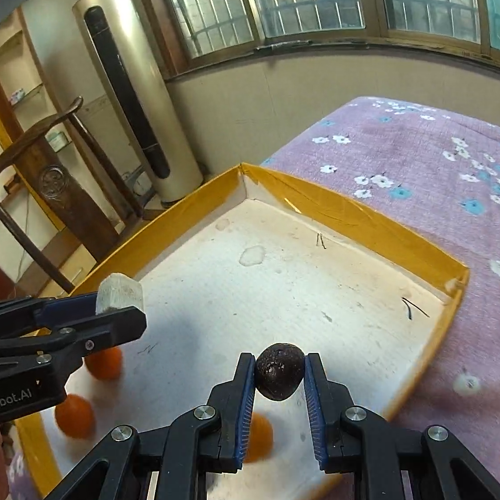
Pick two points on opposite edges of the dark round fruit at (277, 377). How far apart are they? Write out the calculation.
Actual size ≈ 2.6 cm
Edge pixels: (274, 400), (284, 343)
Apparent size = √((284 − 274)² + (400 − 343)²) = 58 px
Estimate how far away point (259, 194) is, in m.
0.260
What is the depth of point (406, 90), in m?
0.801
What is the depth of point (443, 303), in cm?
17.1
